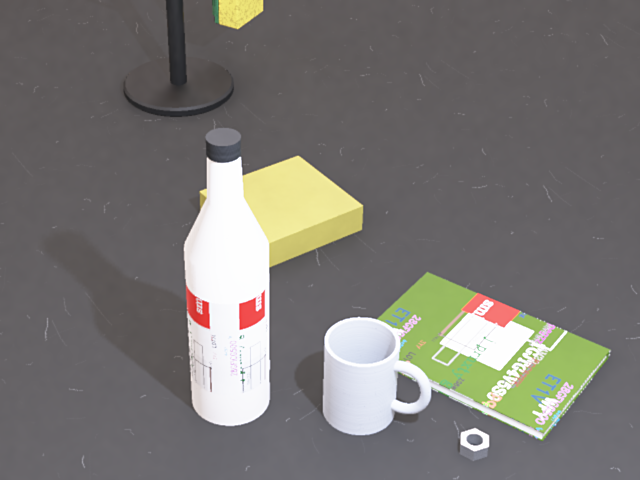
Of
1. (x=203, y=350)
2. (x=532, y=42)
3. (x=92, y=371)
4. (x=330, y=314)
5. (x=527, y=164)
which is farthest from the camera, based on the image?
(x=532, y=42)

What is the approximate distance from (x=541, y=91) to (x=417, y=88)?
174 millimetres

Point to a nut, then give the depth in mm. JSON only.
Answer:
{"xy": [474, 439], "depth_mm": 1187}

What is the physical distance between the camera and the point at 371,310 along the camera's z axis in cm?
134.9

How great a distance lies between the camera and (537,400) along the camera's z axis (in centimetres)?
122.4

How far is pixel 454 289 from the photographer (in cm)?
136.4

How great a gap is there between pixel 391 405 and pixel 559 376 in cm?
18.2

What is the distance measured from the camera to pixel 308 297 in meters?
1.36

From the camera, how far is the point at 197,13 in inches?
75.93

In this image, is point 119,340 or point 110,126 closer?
point 119,340

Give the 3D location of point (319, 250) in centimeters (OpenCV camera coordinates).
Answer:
(-0.1, 1.2, 143.6)

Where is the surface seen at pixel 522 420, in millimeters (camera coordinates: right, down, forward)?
(195, 174, 1201)

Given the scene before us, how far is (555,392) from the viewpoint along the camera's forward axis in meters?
1.23

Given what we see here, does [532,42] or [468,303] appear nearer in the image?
[468,303]

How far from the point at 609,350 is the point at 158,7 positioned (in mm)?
979

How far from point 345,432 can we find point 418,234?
341 mm

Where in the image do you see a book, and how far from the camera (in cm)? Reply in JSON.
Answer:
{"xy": [492, 354], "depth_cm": 127.8}

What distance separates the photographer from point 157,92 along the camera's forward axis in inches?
66.84

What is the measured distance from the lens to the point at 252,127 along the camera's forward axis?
165.5 cm
